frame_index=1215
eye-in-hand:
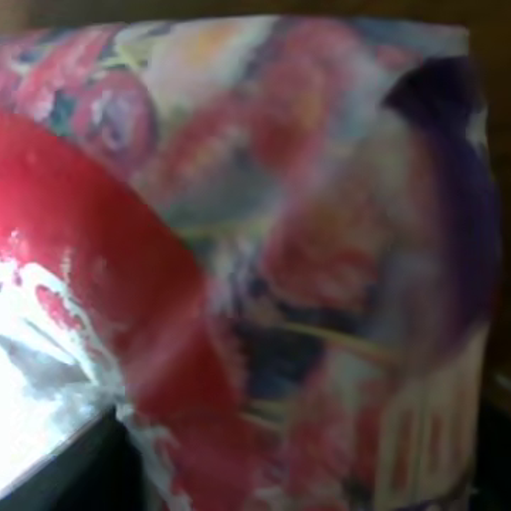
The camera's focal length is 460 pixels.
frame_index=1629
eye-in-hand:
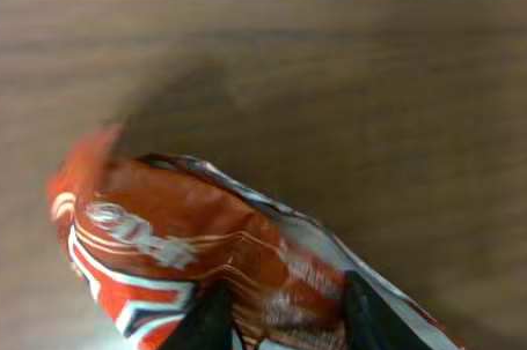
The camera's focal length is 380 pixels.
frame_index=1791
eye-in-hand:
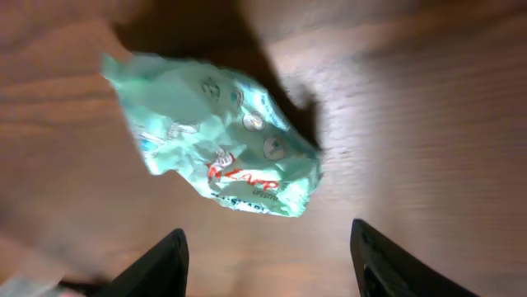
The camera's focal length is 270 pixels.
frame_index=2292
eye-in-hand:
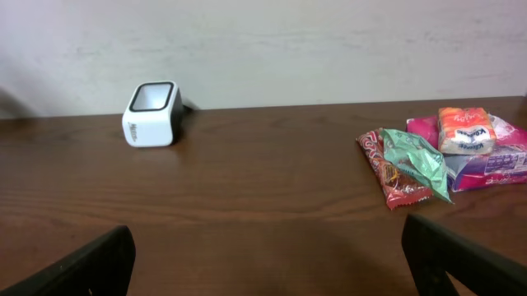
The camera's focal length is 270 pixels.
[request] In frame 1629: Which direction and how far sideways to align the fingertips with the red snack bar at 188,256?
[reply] Left: 0.8 inches
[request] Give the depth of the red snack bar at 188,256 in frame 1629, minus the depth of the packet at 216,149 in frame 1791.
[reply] -1.1 inches
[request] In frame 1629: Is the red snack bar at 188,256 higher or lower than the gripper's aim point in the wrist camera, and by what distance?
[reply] Up: 0.7 inches
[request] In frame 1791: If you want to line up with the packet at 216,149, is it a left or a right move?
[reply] Left
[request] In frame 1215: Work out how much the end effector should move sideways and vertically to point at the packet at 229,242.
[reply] Left: 0.2 inches, up: 1.9 inches
